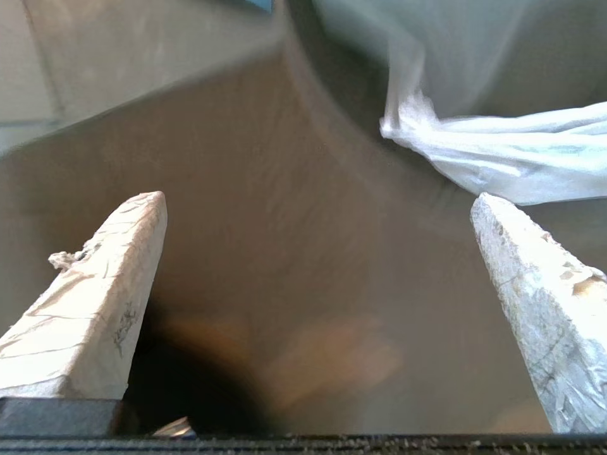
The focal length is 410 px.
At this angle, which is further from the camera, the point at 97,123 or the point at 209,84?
the point at 97,123

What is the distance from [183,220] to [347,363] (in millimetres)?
334

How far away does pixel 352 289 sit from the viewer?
1.807ft

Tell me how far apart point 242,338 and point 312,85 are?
406mm

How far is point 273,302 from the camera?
2.013ft

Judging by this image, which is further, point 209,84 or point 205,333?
point 205,333

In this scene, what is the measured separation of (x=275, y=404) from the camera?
66.8 centimetres

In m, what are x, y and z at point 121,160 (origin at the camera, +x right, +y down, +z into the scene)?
(-0.308, -0.112, 0.676)

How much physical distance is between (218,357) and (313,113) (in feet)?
1.453

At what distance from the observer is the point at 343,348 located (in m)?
0.581

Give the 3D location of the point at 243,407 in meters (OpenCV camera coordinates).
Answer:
(-0.098, 0.295, 0.659)

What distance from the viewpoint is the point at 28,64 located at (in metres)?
0.681

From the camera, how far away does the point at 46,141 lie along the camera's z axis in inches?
29.45

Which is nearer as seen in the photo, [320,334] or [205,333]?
[320,334]

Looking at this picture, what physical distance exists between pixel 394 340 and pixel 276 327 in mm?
181

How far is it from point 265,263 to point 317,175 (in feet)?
0.518

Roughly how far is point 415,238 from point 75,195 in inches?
24.53

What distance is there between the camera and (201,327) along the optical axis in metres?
0.697

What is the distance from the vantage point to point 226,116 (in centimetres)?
56.8

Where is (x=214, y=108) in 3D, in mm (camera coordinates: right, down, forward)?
(-127, -168, 572)

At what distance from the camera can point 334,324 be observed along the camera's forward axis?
577mm
